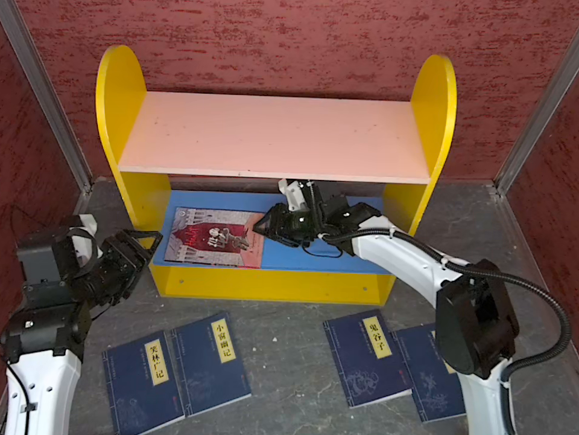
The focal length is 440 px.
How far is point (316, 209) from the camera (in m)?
0.744
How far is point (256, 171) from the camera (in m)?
0.683
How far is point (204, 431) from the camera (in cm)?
82.2
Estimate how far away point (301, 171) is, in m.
0.679
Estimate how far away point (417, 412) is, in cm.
84.3
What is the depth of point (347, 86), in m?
1.022
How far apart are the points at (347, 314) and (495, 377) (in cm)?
42.0
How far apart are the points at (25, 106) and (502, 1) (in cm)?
104.7
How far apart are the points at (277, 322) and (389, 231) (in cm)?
40.6
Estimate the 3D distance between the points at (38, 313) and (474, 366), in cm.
53.0
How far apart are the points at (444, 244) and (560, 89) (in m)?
0.447
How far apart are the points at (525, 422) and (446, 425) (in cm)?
15.6
